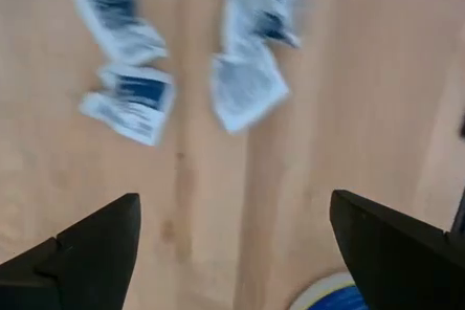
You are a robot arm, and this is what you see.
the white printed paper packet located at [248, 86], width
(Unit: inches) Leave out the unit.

1.7

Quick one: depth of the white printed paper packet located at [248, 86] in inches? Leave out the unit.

8.1

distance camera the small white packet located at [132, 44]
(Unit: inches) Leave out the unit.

7.4

